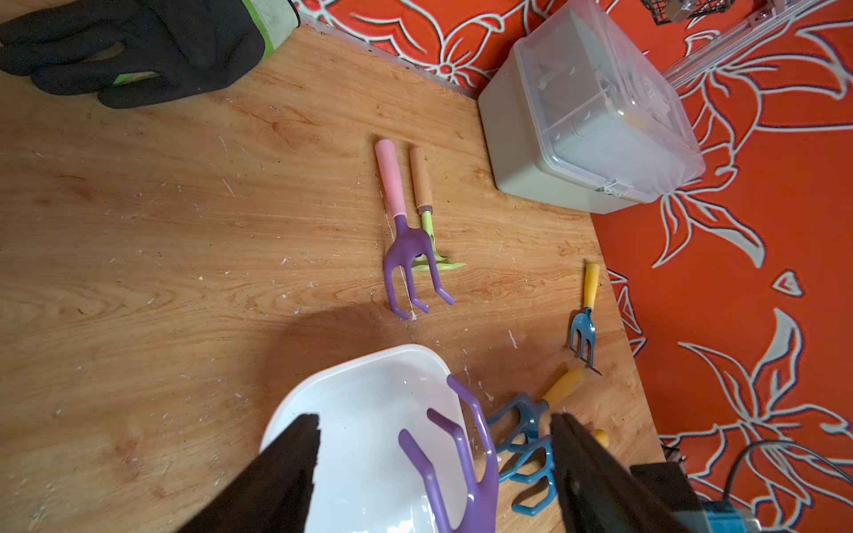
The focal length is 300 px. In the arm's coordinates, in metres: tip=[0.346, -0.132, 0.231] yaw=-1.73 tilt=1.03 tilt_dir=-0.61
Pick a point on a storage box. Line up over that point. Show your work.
Storage box: at (591, 139)
Spot straight below the gripper: (284, 407)
Offset right in the image: about 0.305 m
Offset up in the image: about 0.315 m
Image right, in the arm's axes = (cos(yaw), sin(yaw)) = (cos(-1.73), sin(-1.73)) = (-0.159, -0.987)
Image up, in the arm's axes = (-sin(yaw), cos(yaw)) = (0.987, -0.159)
Move = offset right * image right + offset up * image up = 0.305 * (-0.159, -0.987) + 0.315 * (0.987, -0.159) = (0.262, -0.351) m
New position = tip + move = (0.346, -0.132) + (0.262, -0.351) = (0.608, -0.483) m
Distance to move = sqrt(0.262^2 + (-0.351)^2) = 0.438 m
Lined up already (within 0.02 m)? 0.438 >= 0.02, so no
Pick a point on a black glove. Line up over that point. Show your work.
Black glove: at (191, 43)
Spot straight below the gripper: (284, 407)
Offset right in the image: about -0.138 m
Offset up in the image: about 0.284 m
Image right, in the arm's axes = (cos(yaw), sin(yaw)) = (cos(-1.73), sin(-1.73)) = (-0.159, -0.987)
Image up, in the arm's axes = (-sin(yaw), cos(yaw)) = (0.987, -0.159)
Move = offset right * image right + offset up * image up = -0.138 * (-0.159, -0.987) + 0.284 * (0.987, -0.159) = (0.302, 0.091) m
New position = tip + move = (0.346, -0.132) + (0.302, 0.091) = (0.648, -0.041) m
Distance to move = sqrt(0.302^2 + 0.091^2) = 0.315 m
Lined up already (within 0.02 m)? 0.315 >= 0.02, so no
